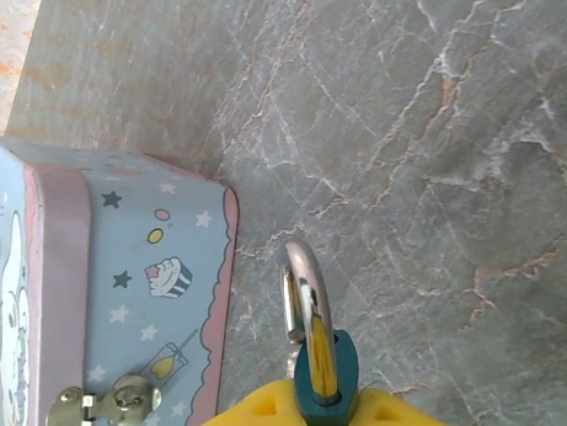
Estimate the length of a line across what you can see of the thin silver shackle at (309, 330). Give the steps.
Actual size ≈ 2.8 cm
Endpoints: (294, 241), (321, 402)
Apparent size = √((321 − 294)² + (402 − 241)²) = 163 px
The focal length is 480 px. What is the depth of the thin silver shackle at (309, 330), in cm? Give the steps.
Depth = focal length × actual size / apparent size = 480 × 2.8 / 163 = 8.2 cm
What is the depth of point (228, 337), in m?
0.213
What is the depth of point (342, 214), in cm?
15.7
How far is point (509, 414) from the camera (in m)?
0.115
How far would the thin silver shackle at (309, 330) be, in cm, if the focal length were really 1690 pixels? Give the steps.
Depth = focal length × actual size / apparent size = 1690 × 2.8 / 163 = 29.0 cm
